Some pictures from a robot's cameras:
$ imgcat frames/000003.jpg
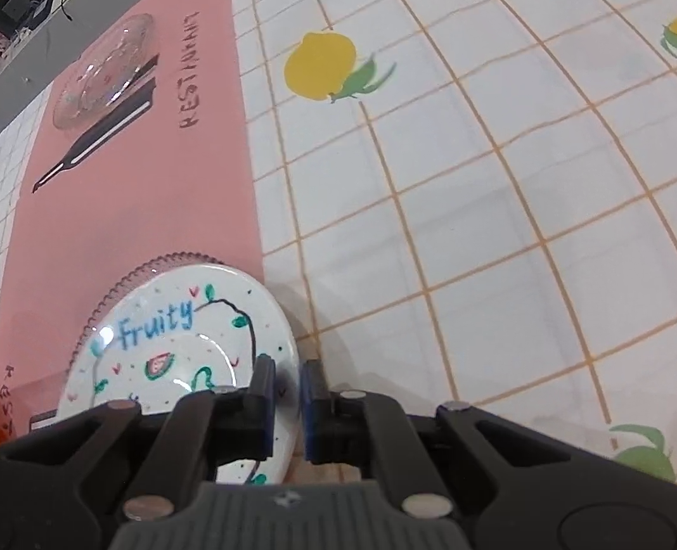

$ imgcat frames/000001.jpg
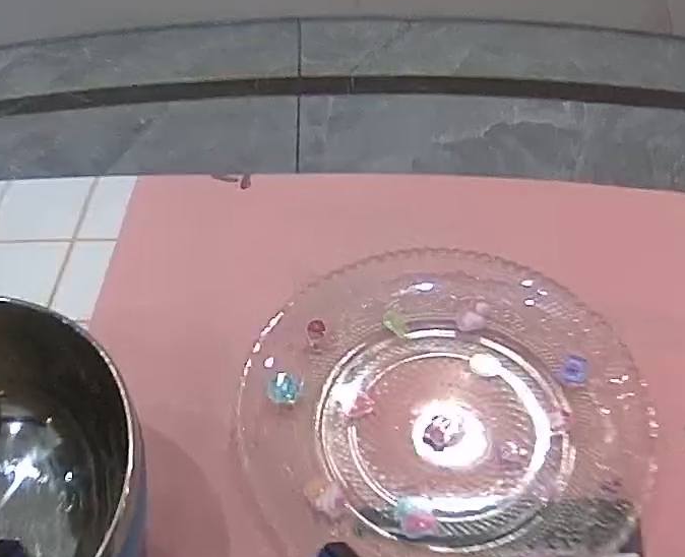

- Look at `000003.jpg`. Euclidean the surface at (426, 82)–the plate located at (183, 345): 16.7 cm
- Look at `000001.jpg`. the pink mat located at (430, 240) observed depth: 32.4 cm
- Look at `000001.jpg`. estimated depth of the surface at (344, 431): 26.0 cm
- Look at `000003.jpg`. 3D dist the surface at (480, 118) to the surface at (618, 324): 10.7 cm
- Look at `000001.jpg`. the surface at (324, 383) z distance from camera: 27.4 cm
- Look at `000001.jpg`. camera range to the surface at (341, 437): 25.8 cm
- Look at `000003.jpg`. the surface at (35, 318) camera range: 30.6 cm
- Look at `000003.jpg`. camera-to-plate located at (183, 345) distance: 18.6 cm
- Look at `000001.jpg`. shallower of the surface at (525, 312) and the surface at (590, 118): the surface at (525, 312)
